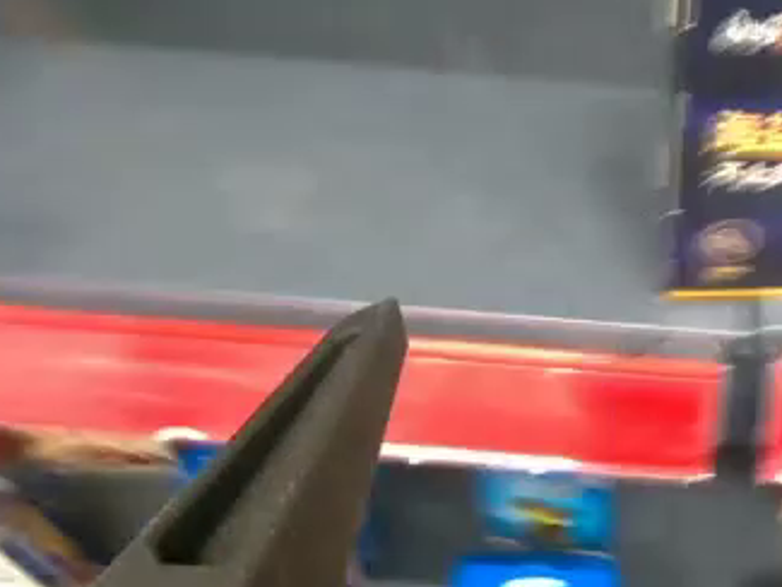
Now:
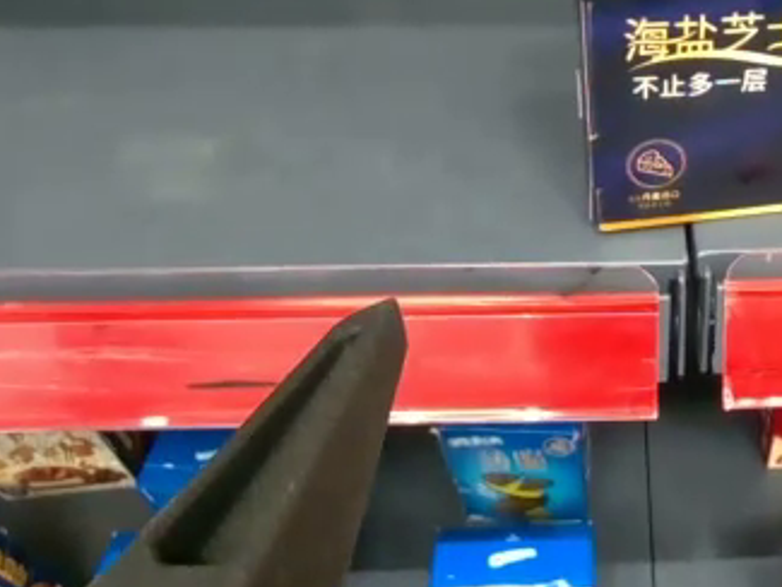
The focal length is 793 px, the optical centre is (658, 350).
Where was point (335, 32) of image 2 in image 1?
[430, 76]
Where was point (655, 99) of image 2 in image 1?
[740, 183]
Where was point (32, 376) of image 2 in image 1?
[126, 381]
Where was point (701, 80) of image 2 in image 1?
out of view
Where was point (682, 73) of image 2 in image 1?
[768, 161]
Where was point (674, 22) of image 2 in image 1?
[767, 116]
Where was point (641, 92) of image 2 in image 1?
[726, 175]
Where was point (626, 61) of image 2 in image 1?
[716, 147]
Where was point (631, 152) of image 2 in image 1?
[710, 228]
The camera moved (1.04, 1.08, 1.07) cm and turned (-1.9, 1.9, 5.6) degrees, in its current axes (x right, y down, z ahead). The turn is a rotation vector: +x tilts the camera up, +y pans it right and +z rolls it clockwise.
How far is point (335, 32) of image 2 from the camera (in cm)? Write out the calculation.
In image 1: (430, 76)
Lens distortion: small
With the camera's turn undone = (430, 76) rotated by (1.9, -1.9, -5.6) degrees = (371, 69)
Disparity in y = 69 - 32 = 37 px
Pixels from centre = 69 - 350 = -281 px
Depth = (focal length × move down - pixels from centre × move ahead) / disparity = (793 × 1.08 - (-281) × 1.07) / 37 = (856.44 - (-300.67)) / 37 = 1157.11 / 37 = 31.3 cm
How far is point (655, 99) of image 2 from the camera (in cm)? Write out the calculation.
In image 1: (740, 183)
Lens distortion: small
With the camera's turn undone = (740, 183) rotated by (1.9, -1.9, -5.6) degrees = (696, 150)
Disparity in y = 150 - 99 = 51 px
Pixels from centre = 150 - 350 = -200 px
Depth = (focal length × move down - pixels from centre × move ahead) / disparity = (793 × 1.08 - (-200) × 1.07) / 51 = (856.44 - (-214)) / 51 = 1070.44 / 51 = 21.0 cm
